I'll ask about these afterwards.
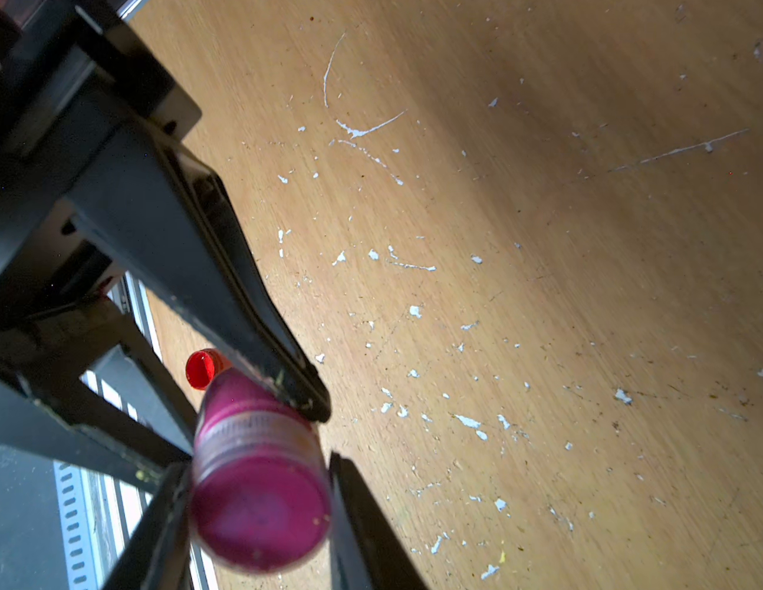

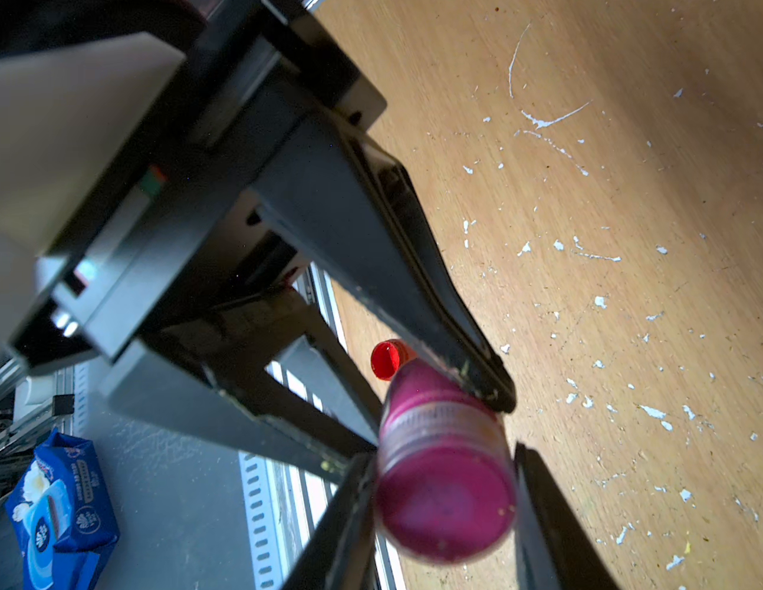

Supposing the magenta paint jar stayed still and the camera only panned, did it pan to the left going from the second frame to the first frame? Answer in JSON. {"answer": "no"}
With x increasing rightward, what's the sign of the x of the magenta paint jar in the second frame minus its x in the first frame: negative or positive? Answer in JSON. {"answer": "positive"}
